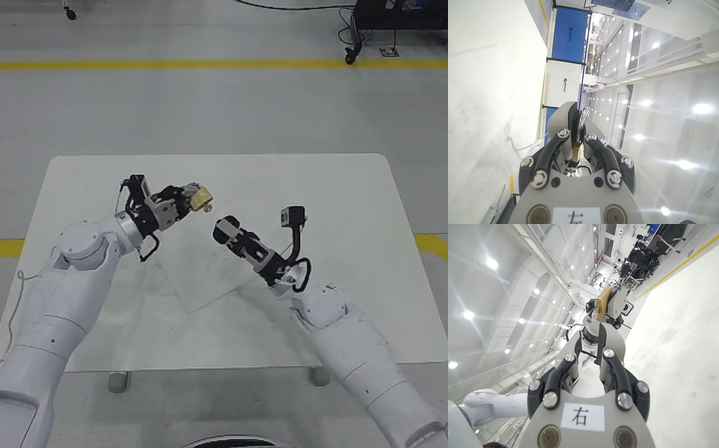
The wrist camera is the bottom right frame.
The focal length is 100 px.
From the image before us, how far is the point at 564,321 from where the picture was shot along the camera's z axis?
20.343 ft

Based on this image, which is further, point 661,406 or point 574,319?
point 574,319

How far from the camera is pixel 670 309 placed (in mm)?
316

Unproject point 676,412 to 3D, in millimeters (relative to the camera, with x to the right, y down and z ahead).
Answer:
(165, 144, 151)

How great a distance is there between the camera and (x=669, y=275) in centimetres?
197.1

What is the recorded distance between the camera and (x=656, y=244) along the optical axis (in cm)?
246.6

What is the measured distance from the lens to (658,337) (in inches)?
12.23

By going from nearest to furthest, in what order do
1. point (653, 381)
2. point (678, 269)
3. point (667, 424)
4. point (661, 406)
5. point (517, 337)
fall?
point (667, 424)
point (661, 406)
point (653, 381)
point (678, 269)
point (517, 337)

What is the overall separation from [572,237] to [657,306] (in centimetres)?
481.5

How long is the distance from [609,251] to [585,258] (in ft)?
4.42

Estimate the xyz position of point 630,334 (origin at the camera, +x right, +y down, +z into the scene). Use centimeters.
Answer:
(27.8, 2.8, 56.2)

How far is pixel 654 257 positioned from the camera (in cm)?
303.8

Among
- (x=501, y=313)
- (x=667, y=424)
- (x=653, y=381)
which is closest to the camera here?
(x=667, y=424)

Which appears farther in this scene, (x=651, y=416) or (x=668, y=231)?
(x=668, y=231)

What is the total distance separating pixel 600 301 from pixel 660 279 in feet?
10.30

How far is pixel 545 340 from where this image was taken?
5.79 meters

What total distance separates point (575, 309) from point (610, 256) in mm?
3432

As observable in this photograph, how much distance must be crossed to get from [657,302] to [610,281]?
5.77 meters

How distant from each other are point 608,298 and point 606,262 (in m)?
6.48

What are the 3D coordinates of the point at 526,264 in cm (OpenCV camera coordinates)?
(-159.1, -187.6, 285.8)

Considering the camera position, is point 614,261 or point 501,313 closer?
point 501,313

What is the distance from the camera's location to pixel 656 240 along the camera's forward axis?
2.35m

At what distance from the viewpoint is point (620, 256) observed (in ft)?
17.23
